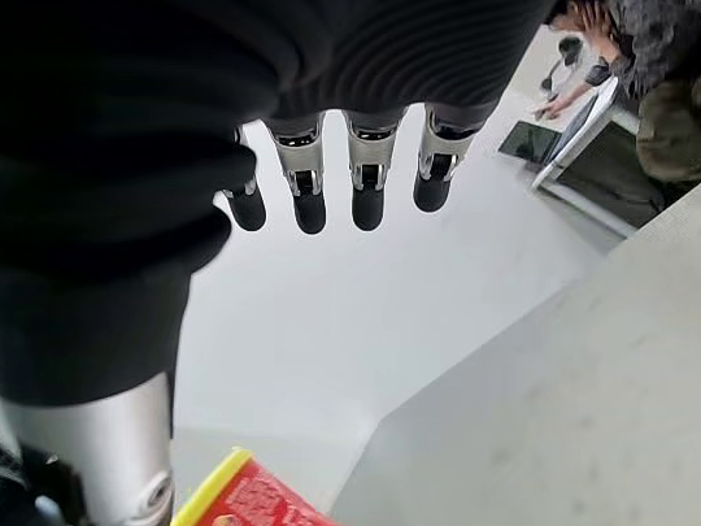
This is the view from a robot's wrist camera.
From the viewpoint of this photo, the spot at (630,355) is 0.36 meters away.
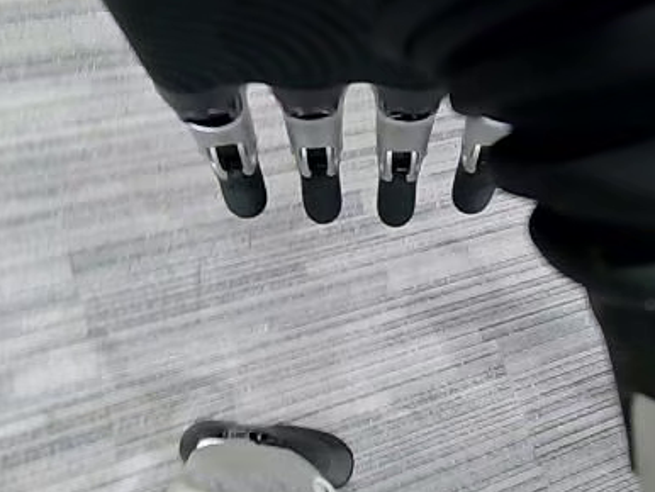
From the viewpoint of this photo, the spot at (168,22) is 0.09 meters away.
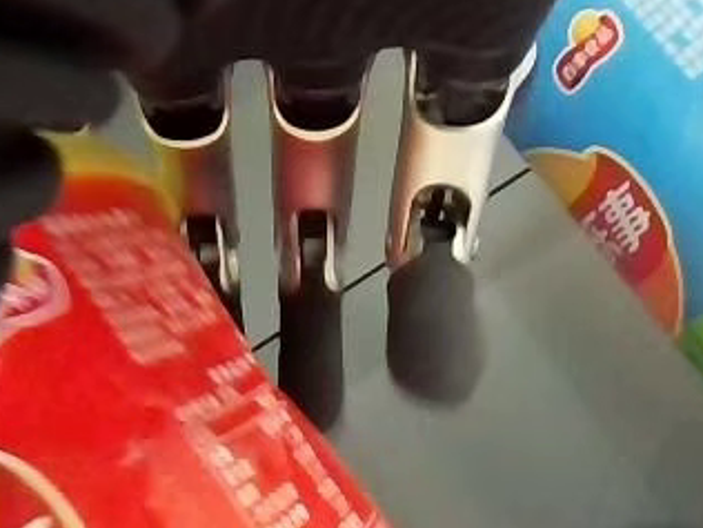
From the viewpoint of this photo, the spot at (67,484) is 0.08 meters away.
